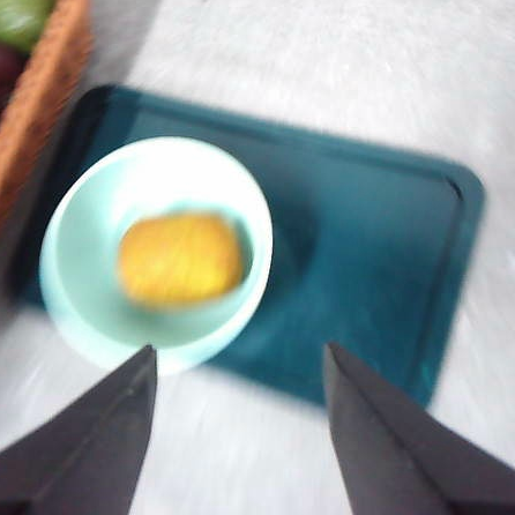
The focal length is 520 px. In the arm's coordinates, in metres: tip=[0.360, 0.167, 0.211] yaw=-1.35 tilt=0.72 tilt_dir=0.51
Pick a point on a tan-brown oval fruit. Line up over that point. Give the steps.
Tan-brown oval fruit: at (180, 259)
Spot straight below the gripper: (314, 388)
Error right in the picture ≈ -0.062 m
Error up in the picture ≈ 0.062 m
Picture right, in the arm's axes = (cos(yaw), sin(yaw)) = (cos(-1.35), sin(-1.35)) = (0.219, -0.976)
Picture up, in the arm's axes = (-sin(yaw), cos(yaw)) = (0.976, 0.219)
Move = error right * picture right + error up * picture up = -0.062 * (0.219, -0.976) + 0.062 * (0.976, 0.219) = (0.047, 0.074) m
New position = tip + move = (0.360, 0.167) + (0.047, 0.074) = (0.407, 0.241) m
Length of the move = sqrt(0.047^2 + 0.074^2) = 0.088 m
Already lined up (within 0.02 m)? 0.088 >= 0.02, so no
